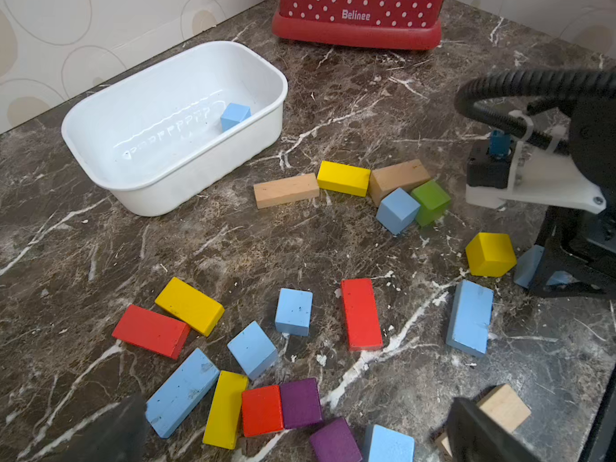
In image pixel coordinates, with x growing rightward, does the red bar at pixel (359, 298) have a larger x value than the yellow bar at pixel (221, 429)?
yes
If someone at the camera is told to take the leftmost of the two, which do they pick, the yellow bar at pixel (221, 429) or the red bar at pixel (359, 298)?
the yellow bar
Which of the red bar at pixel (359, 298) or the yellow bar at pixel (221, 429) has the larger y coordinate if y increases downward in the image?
the yellow bar
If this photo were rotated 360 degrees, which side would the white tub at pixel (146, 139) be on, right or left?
left
